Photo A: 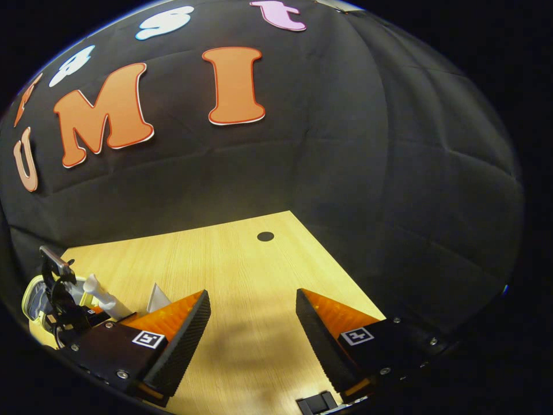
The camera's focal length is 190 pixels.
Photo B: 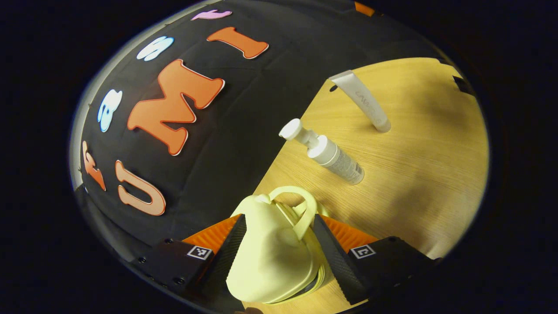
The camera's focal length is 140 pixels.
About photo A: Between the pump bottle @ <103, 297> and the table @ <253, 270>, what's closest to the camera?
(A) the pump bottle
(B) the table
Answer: A
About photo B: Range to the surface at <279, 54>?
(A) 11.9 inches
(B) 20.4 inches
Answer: B
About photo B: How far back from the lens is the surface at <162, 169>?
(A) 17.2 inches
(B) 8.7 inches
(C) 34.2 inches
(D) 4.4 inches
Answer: A
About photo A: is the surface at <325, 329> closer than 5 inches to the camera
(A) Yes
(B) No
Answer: A
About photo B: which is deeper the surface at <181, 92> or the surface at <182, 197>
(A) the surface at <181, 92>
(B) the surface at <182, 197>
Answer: B
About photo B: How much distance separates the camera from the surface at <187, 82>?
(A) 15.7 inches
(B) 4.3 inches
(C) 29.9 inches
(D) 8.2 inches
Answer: A
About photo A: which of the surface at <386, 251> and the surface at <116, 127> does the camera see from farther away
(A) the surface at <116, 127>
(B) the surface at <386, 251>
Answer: B
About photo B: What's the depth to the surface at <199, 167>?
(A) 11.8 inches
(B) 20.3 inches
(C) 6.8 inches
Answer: B
